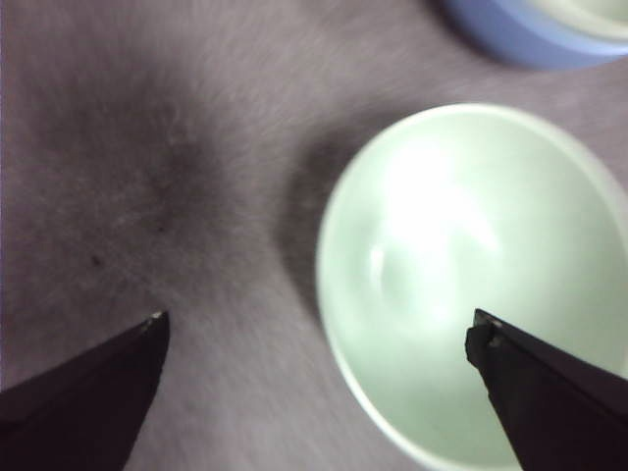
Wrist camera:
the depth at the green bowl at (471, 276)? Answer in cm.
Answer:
21.2
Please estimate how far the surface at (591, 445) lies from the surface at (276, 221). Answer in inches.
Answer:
5.9
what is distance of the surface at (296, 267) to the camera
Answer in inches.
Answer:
8.1
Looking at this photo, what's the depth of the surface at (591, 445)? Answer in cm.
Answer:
8.4
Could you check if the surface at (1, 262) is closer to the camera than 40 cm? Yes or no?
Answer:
yes
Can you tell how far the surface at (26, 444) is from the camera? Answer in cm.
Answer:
7.6
